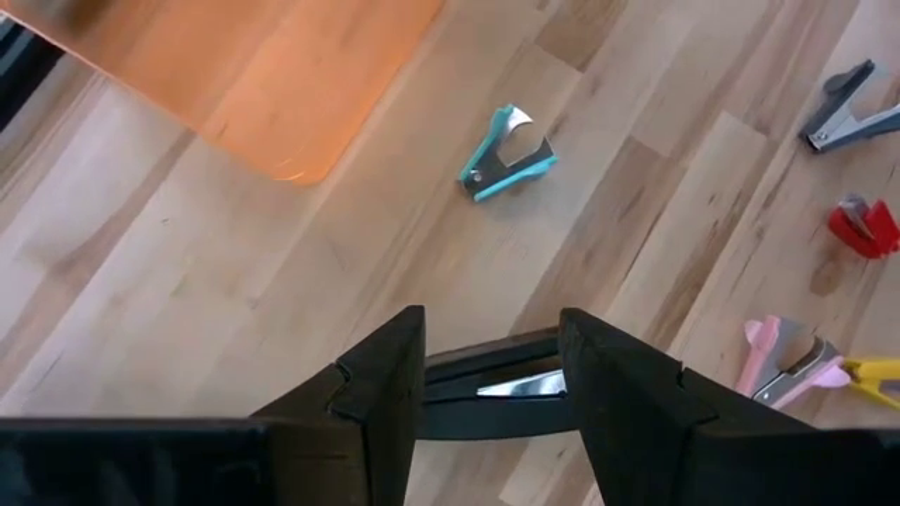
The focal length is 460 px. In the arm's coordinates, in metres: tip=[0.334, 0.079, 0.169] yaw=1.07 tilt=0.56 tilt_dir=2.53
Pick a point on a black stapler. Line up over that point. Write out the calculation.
Black stapler: pixel (491, 383)
Spot straight below the gripper: (452, 347)
Gap right in the picture ~ 0.020 m
Gap up in the picture ~ -0.018 m
Picture right, in the arm's axes = (cos(yaw), sin(yaw)) = (cos(1.07), sin(1.07)) = (0.480, 0.877)
Picture up, in the arm's axes = (-sin(yaw), cos(yaw)) = (-0.877, 0.480)
Move = gap right * picture right + gap up * picture up = 0.020 * (0.480, 0.877) + (-0.018) * (-0.877, 0.480) = (0.025, 0.009) m
Goal = tip + move = (0.334, 0.079) + (0.025, 0.009) = (0.359, 0.088) m
Length of the move = sqrt(0.025**2 + 0.009**2) = 0.027 m
Lined up before the move (within 0.02 m)? 0.027 >= 0.02, so no
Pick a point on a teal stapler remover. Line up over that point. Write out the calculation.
Teal stapler remover: pixel (502, 152)
Spot straight below the gripper: (452, 347)
Gap right in the picture ~ 0.031 m
Gap up in the picture ~ 0.118 m
Picture right, in the arm's axes = (cos(yaw), sin(yaw)) = (cos(1.07), sin(1.07)) = (0.480, 0.877)
Picture up, in the arm's axes = (-sin(yaw), cos(yaw)) = (-0.877, 0.480)
Move = gap right * picture right + gap up * picture up = 0.031 * (0.480, 0.877) + 0.118 * (-0.877, 0.480) = (-0.089, 0.084) m
Goal = tip + move = (0.334, 0.079) + (-0.089, 0.084) = (0.245, 0.163) m
Length of the move = sqrt((-0.089)**2 + 0.084**2) = 0.122 m
Lined up before the move (within 0.02 m)? 0.122 >= 0.02, so no
